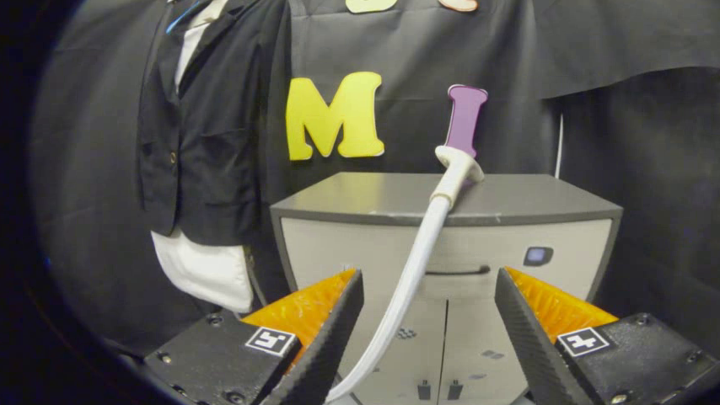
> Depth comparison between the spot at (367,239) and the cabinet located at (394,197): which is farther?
cabinet located at (394,197)
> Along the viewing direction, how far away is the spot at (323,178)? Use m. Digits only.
0.92
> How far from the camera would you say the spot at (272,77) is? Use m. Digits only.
0.47
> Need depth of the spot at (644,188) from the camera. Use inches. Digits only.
14
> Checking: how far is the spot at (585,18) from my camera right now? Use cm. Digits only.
34
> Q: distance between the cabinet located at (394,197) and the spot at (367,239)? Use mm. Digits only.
94
